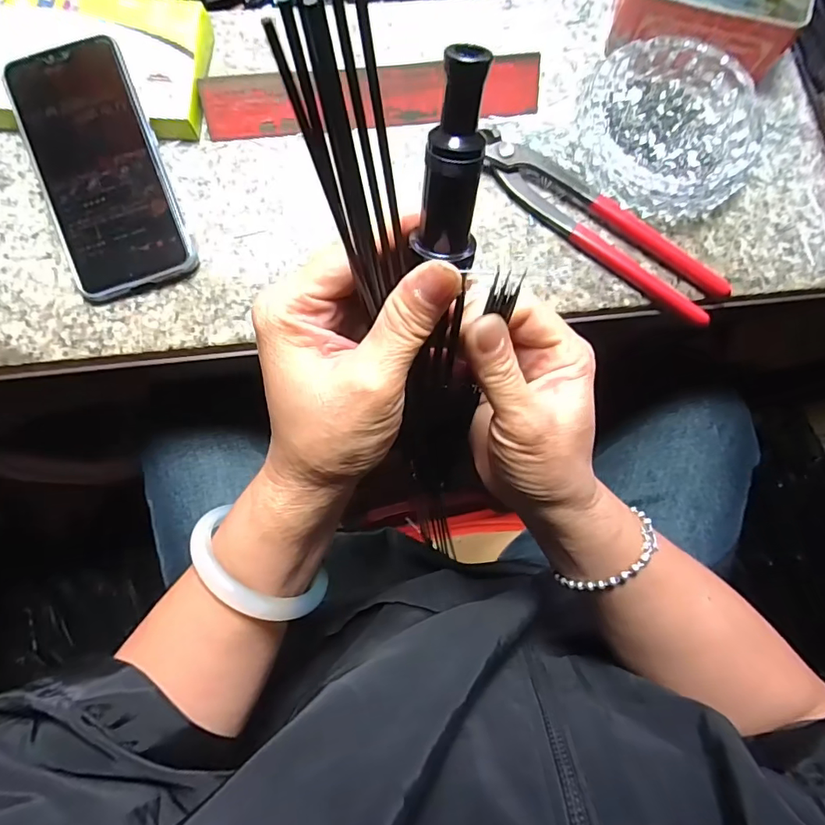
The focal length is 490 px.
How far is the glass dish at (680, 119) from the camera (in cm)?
33.9
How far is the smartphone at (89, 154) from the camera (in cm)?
31.1
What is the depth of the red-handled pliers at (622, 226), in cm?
33.2
